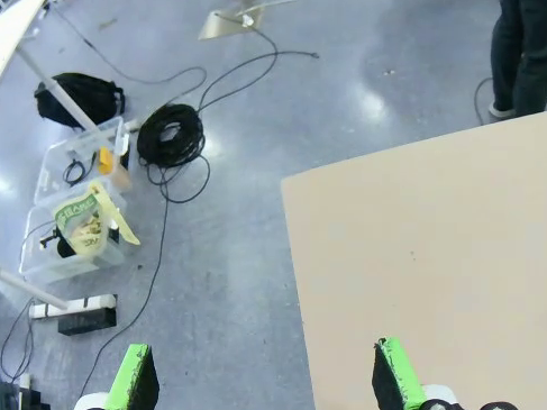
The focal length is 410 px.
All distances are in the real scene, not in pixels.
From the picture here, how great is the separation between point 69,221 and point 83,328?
45.3 centimetres

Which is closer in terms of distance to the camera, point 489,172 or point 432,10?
point 489,172

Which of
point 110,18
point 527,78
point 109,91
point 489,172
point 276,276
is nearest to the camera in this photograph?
point 489,172

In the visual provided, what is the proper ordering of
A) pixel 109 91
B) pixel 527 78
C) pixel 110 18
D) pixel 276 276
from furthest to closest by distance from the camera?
pixel 110 18, pixel 109 91, pixel 276 276, pixel 527 78

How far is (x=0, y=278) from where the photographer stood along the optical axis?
1.275 m

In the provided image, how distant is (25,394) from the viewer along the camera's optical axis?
4.627 ft

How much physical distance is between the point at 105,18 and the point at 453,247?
3.239m

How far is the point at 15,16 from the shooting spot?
1385 mm

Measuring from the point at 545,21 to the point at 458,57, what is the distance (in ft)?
2.591

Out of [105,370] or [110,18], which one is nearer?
[105,370]

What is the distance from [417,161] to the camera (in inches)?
18.46

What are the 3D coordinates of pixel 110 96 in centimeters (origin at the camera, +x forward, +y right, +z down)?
(212.1, -91.2, -62.5)

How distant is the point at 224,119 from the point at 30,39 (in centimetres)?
275.5

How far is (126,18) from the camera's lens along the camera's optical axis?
2.688 metres

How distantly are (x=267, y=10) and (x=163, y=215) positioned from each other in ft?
4.393

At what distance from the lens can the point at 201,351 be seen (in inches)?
53.54

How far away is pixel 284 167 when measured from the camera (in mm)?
1619

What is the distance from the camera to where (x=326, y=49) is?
1.883m

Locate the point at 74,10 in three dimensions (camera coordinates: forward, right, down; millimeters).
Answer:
(3156, -1809, -1821)

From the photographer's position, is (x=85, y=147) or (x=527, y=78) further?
(x=85, y=147)

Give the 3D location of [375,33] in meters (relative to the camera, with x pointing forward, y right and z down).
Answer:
(1.854, 0.504, -0.853)

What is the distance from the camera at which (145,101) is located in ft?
6.876

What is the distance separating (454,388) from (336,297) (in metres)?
0.158
